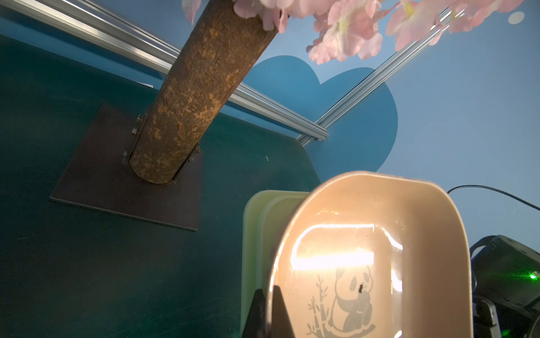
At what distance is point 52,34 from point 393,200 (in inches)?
15.26

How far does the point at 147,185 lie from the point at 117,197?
34mm

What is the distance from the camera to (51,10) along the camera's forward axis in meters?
0.189

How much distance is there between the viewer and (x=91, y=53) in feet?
0.819

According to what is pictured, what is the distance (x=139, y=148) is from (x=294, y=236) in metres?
0.191

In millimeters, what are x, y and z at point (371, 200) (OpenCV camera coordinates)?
(77, 12, 139)

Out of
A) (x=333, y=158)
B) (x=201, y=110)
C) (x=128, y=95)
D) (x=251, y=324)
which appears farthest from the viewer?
(x=333, y=158)

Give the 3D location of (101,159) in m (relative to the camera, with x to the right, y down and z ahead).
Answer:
(-0.185, -0.025, 0.212)

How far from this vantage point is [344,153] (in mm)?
667

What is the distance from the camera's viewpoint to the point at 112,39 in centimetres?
22.4

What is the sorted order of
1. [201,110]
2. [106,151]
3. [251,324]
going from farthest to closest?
1. [106,151]
2. [201,110]
3. [251,324]

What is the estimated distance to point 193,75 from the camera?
153mm

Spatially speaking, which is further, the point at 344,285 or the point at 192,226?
the point at 192,226

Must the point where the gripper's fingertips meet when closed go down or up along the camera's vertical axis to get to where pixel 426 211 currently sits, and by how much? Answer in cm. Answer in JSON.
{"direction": "up", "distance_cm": 3.1}

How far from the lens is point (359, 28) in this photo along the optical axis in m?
0.112

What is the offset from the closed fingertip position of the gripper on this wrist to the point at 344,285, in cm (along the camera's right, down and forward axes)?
(5.8, 2.1, 4.7)

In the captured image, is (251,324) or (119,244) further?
(119,244)

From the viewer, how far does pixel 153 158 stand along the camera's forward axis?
0.687 feet

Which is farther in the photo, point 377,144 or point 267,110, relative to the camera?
point 377,144

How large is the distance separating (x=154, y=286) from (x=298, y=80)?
0.482 m

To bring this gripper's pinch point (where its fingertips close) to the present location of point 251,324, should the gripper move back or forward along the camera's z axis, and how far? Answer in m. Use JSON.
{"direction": "back", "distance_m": 0.025}

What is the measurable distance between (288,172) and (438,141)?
421 mm

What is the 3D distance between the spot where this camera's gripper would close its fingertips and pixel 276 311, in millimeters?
20

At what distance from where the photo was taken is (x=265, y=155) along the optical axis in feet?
1.579

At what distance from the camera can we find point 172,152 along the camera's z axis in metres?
0.205

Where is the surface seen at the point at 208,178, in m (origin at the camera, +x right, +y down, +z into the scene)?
(-0.096, -0.007, 0.311)

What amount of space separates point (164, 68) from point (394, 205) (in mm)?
320
